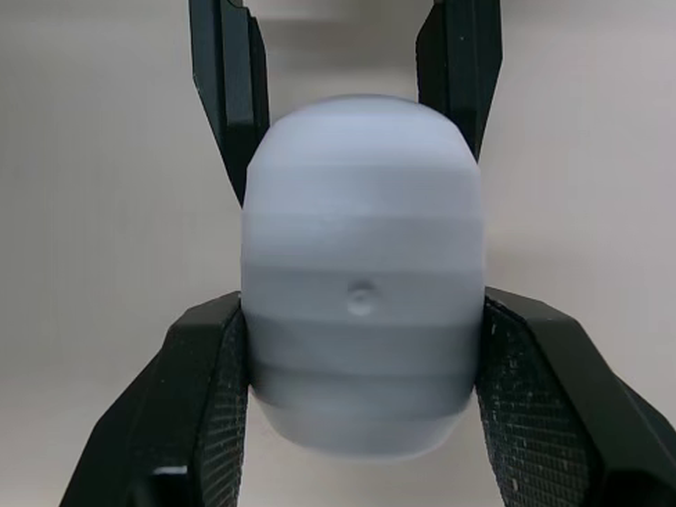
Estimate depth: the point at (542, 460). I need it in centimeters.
7

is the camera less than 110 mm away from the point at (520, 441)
yes

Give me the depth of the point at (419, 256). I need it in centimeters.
8

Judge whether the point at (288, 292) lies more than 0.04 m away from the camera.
yes

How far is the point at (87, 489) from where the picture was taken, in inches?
2

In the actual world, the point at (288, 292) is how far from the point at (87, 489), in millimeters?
39

